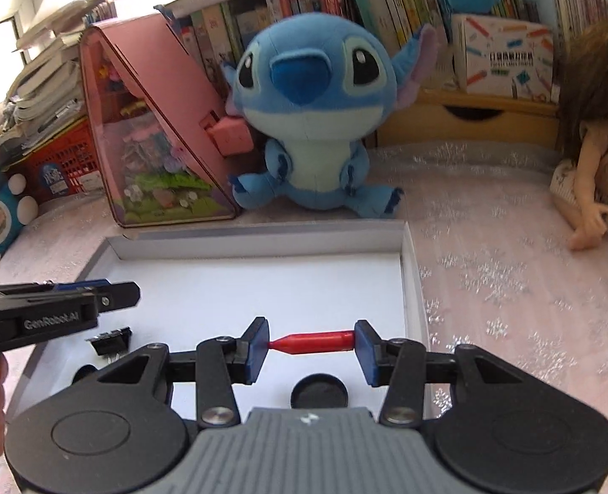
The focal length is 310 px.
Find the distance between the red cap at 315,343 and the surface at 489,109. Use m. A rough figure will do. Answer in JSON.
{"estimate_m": 0.33}
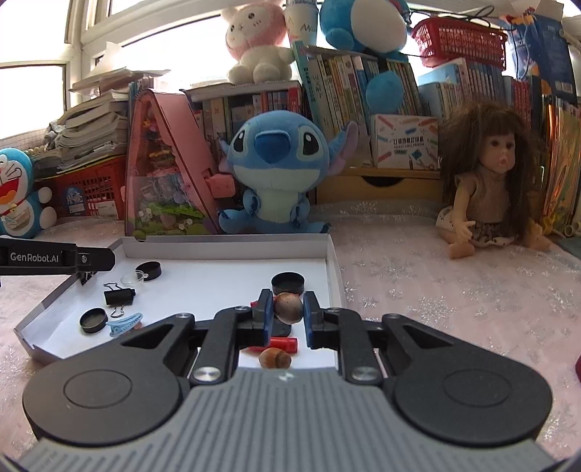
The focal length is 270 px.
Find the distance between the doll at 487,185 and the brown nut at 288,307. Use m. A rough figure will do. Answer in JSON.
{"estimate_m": 0.38}
